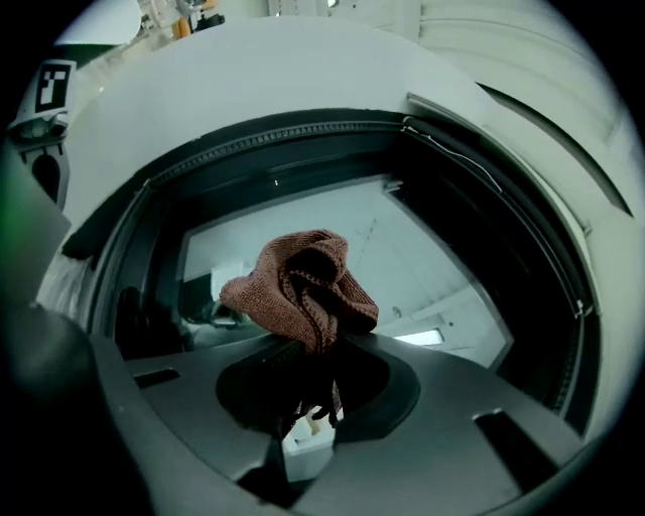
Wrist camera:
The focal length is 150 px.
Q1. The crumpled reddish-brown cloth at [298, 285] is how far from the camera? Tell me briefly.
A1. 9.0 cm or so.

Q2. How far into the scene is point [337, 334], counting from the camera? Tell me briefly.
A2. 8.7 cm.

Q3. Depth estimate for point [199, 153], please. Tell me briefly.
A3. Maybe 25.0 cm.

Q4. Need the camera-distance difference: point [328, 203] minus point [450, 147]. Tell me briefly.
A4. Depth difference is 25.4 cm.

Q5. Find the real distance, not the image one, between point [288, 249] and the crumpled reddish-brown cloth at [298, 285]. Tell me briefly.
A5. My estimate is 2.6 cm.

